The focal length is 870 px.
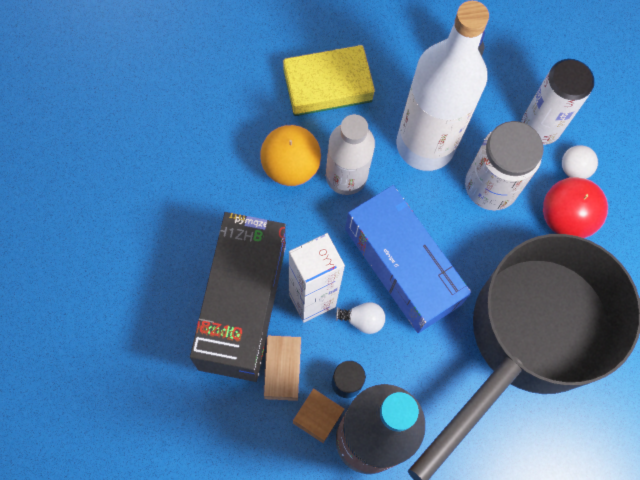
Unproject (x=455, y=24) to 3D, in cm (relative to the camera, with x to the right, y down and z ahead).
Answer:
(13.0, -20.7, 83.8)

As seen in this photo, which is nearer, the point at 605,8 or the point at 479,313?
the point at 479,313

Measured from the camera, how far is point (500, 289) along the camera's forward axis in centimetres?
105.5

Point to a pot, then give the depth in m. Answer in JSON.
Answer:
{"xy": [545, 326], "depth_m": 1.043}

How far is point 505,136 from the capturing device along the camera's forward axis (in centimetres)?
98.1

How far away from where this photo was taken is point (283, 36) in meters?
1.15

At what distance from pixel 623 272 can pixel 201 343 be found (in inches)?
18.62

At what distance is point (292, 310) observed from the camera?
104.3 cm

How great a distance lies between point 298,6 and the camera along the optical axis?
1.17 meters

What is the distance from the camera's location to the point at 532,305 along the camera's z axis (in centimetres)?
105.1

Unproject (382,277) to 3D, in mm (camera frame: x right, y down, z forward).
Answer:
(74, 45, 1041)

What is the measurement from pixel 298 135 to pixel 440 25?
277 millimetres

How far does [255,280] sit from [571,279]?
390mm

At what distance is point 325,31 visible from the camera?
1.16 meters

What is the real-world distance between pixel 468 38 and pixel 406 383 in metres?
0.41

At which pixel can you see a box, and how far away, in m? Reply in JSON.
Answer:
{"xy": [314, 277], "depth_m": 0.865}

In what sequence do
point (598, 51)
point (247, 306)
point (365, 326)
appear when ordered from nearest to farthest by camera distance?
point (247, 306)
point (365, 326)
point (598, 51)

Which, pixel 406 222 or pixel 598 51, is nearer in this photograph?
pixel 406 222

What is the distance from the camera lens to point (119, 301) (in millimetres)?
1040
